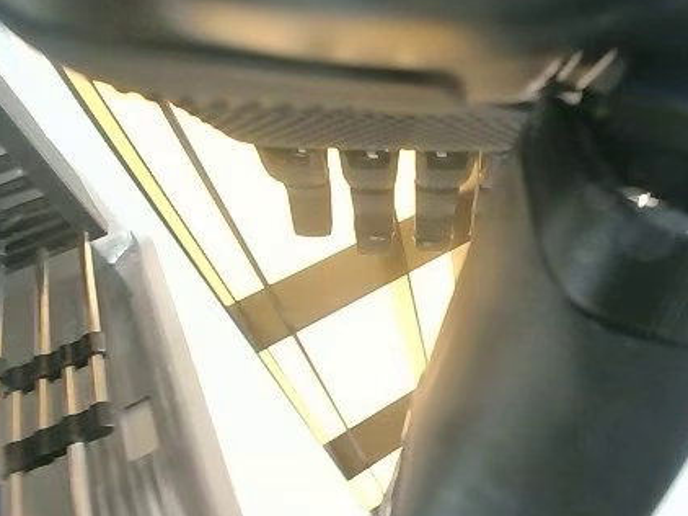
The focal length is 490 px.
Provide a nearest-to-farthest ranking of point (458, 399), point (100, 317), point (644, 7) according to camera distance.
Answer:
point (644, 7), point (458, 399), point (100, 317)

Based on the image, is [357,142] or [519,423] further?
[357,142]

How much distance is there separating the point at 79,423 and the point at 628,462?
339 mm

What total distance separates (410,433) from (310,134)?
5.1cm

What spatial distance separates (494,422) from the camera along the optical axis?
0.208 feet

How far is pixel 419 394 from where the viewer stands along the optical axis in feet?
0.262

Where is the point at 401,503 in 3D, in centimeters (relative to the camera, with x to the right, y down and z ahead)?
(1.0, 4.3, 8.4)

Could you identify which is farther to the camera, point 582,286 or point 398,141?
point 398,141

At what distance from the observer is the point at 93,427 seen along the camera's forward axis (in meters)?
0.324

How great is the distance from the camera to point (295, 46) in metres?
0.056

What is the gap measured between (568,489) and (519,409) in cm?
1.4

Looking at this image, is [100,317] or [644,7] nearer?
[644,7]

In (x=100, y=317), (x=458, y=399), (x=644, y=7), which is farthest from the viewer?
(x=100, y=317)

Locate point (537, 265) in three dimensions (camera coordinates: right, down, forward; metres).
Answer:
(0.022, 0.001, 0.054)

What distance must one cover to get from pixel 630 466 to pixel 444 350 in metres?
0.029

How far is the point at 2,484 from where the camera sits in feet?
0.993

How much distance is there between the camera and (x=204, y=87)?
6.6 cm

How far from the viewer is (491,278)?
0.195 ft

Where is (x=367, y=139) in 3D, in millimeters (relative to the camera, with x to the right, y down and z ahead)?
(4, -19, 84)

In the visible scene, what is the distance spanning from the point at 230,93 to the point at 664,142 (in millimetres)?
52

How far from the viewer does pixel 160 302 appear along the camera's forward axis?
0.432m

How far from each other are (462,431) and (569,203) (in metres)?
0.036

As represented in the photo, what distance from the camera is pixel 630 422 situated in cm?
5.4
